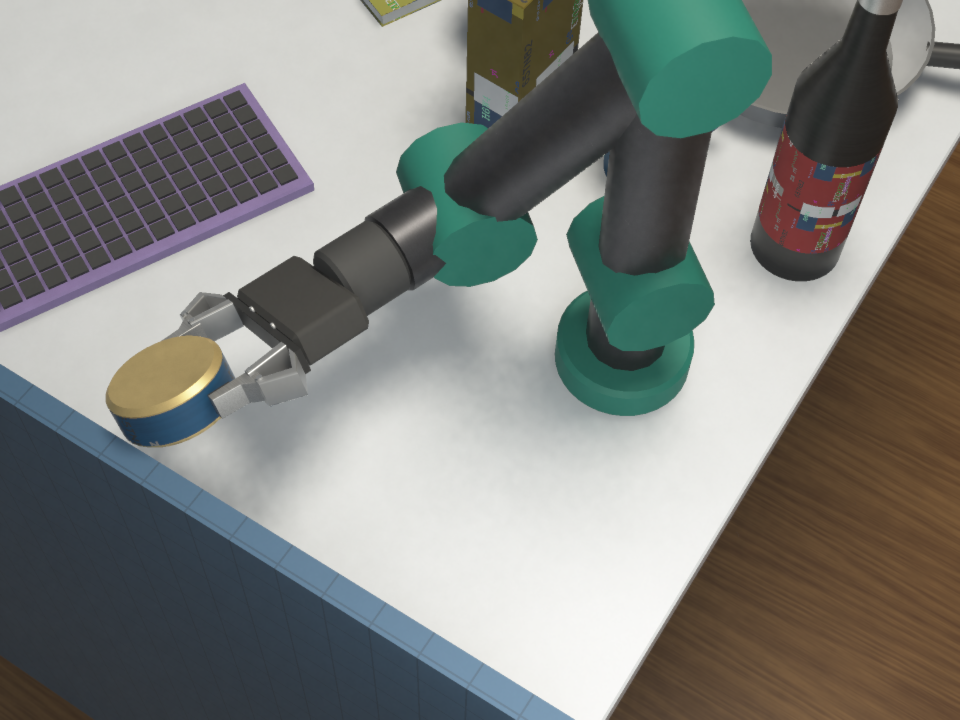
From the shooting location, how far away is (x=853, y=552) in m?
2.07

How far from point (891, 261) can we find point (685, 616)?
0.69m

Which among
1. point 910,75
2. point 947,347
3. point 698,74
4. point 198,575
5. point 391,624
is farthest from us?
point 947,347

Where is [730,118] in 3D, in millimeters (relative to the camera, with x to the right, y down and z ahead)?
(149, -143, 886)

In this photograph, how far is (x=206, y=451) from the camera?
3.748 feet

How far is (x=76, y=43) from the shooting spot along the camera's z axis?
4.450 ft

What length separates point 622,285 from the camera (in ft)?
3.41

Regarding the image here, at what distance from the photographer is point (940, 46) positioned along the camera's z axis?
131.5 centimetres

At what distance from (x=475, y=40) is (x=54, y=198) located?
37.4 cm

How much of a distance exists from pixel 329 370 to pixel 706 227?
34.3 cm

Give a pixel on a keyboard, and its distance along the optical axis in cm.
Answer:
(140,200), 124.4 cm

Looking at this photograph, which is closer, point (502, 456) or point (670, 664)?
point (502, 456)

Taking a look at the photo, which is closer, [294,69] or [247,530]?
[247,530]

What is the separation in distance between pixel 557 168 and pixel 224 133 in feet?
1.38

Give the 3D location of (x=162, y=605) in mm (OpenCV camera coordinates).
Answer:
(-260, 201, 1223)

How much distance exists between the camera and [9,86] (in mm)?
1328

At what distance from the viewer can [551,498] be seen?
3.701 ft

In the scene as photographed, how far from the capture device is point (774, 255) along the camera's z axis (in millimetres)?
1221
